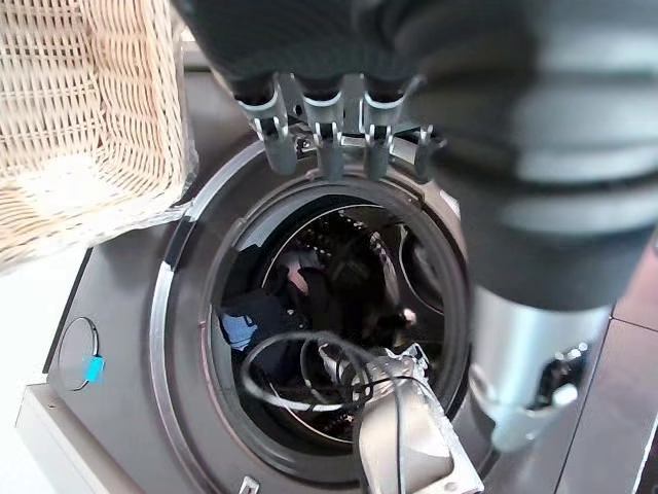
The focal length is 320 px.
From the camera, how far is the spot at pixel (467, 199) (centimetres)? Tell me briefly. Looking through the camera, the spot at pixel (467, 199) is about 6.8 cm away.
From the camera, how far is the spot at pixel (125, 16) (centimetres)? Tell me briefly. Looking through the camera, the spot at pixel (125, 16) is about 26.9 cm away.
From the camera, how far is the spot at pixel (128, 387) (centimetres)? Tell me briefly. Looking through the camera, the spot at pixel (128, 387) is about 44.6 cm away.
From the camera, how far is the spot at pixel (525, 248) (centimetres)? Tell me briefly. Looking through the camera, the spot at pixel (525, 248) is about 6.5 cm away.
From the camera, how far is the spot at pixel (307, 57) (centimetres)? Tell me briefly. Looking through the camera, the spot at pixel (307, 57) is about 7.1 cm away.
